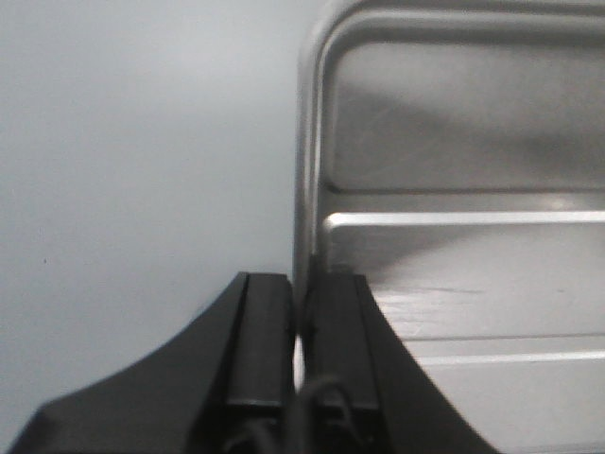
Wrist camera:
Prompt: Less than 200 mm from the camera: is that where the spot at (x=510, y=25) is? Write 1 for yes and 0 for no.
Response: 1

Prompt: From where this photo was taken, how far away is the spot at (x=358, y=358)?
Response: Approximately 79 mm.

Prompt: In terms of depth, which comes first from the camera: the spot at (x=421, y=360) or the spot at (x=430, y=123)?
Response: The spot at (x=430, y=123).

Prompt: Give the depth of the spot at (x=294, y=413) relative to the camera.
Response: Approximately 66 mm.

Prompt: Give the depth of the spot at (x=447, y=90) relative to the camera.
Response: Approximately 124 mm.

Prompt: How far back from the lens is the spot at (x=234, y=314)?
Response: Approximately 86 mm.

